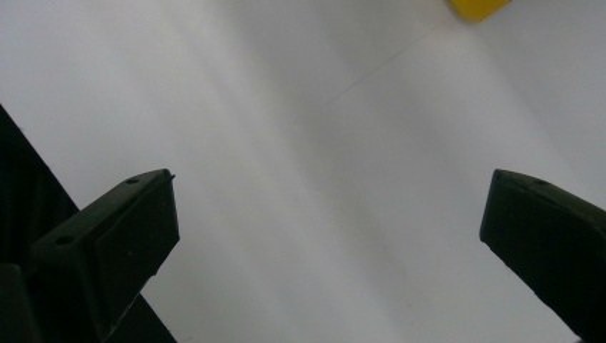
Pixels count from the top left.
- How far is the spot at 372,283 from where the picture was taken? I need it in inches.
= 9.8
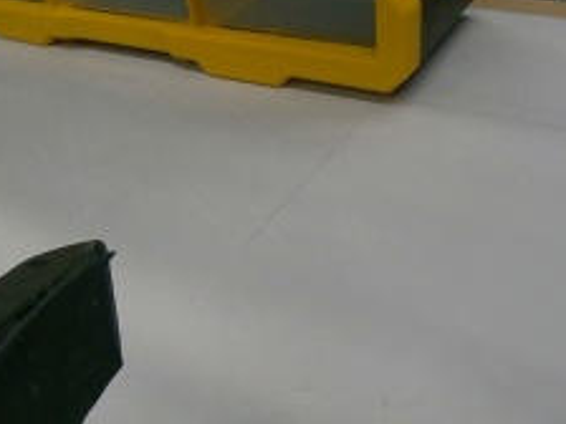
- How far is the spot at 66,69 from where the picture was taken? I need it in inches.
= 14.6
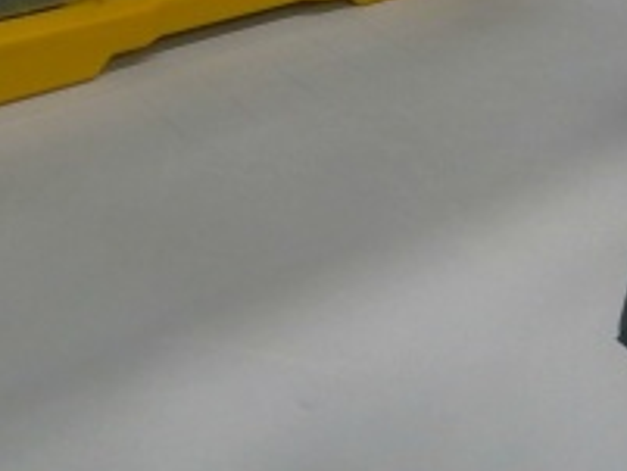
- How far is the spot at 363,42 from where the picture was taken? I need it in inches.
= 12.3
